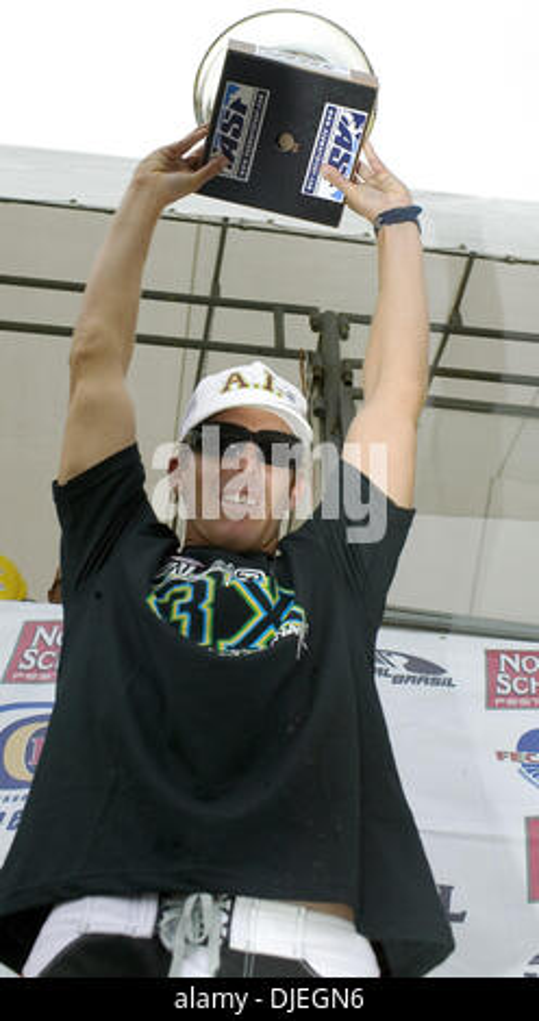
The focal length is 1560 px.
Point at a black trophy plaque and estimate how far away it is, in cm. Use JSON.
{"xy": [287, 131], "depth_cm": 223.7}
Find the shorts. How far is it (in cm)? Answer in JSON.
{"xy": [196, 941], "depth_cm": 166.0}
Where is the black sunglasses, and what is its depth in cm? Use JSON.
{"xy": [242, 435], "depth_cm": 211.3}
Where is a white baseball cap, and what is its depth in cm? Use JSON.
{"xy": [248, 394], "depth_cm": 216.1}
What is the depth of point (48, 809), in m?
1.758
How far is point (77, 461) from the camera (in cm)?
199.6
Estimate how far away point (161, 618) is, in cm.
186.1
